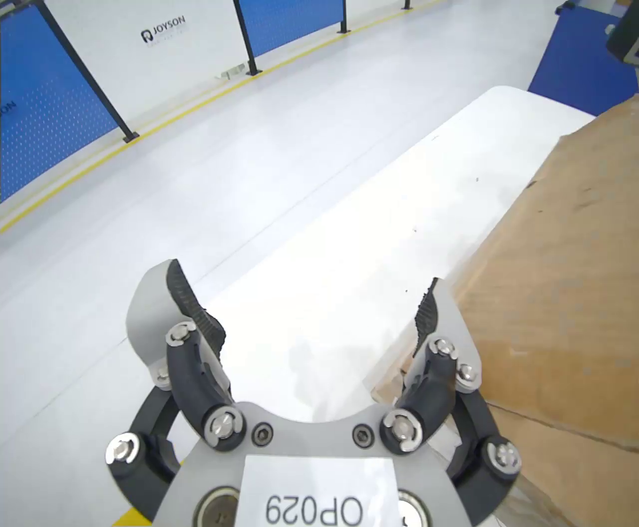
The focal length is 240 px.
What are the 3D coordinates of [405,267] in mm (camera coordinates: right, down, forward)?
(138, -3, 345)

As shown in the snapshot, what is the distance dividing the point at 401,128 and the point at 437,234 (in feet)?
5.311

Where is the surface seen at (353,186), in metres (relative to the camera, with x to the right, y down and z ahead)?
(0.247, -0.472, 1.366)

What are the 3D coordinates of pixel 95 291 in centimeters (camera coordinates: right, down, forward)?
(-111.4, 11.5, 118.5)

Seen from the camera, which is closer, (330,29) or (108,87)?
(108,87)

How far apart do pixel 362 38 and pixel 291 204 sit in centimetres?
266.8

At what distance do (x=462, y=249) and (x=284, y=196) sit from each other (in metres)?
1.180

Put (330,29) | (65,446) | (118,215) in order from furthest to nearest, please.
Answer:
1. (330,29)
2. (118,215)
3. (65,446)

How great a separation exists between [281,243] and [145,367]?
800 millimetres

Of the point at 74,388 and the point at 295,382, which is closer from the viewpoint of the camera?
the point at 295,382

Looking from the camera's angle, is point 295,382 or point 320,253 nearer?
point 295,382

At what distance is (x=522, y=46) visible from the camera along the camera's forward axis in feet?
7.259

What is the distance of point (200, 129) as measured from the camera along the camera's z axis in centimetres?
192.5

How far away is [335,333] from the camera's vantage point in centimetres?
30.8

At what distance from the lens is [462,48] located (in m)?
2.227

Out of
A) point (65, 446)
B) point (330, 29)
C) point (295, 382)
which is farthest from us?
point (330, 29)

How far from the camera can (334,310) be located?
12.73 inches

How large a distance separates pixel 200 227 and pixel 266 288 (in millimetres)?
1171

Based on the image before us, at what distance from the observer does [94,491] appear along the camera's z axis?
73.9 cm

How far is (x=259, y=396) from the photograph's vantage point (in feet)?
0.914

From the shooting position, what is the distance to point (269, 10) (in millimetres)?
2120

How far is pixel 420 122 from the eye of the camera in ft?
5.393

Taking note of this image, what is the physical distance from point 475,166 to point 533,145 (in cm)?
16.1
